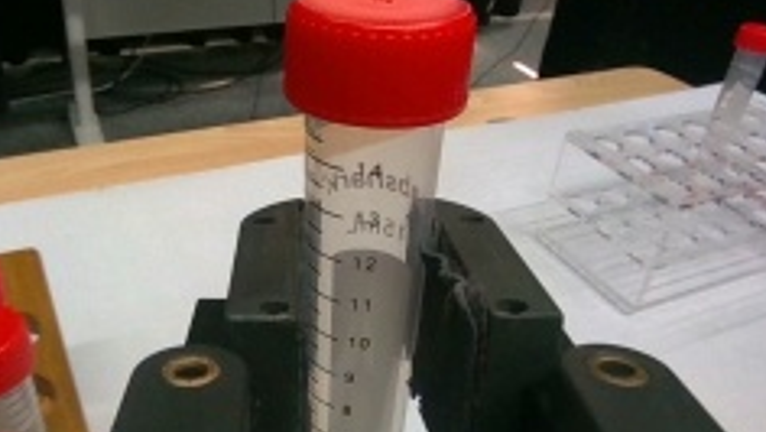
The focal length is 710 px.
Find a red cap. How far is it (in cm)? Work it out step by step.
Pixel: (378, 34)
Edge pixels: (287, 53), (472, 53)
Span in pixels = 472 - 287 = 185 px
True span: about 1.9 cm
Depth = focal length * true span / span in pixels = 710 * 1.9 / 185 = 7.3 cm
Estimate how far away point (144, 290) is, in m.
0.37
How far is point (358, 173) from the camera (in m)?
0.08
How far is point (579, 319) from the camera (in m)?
0.37
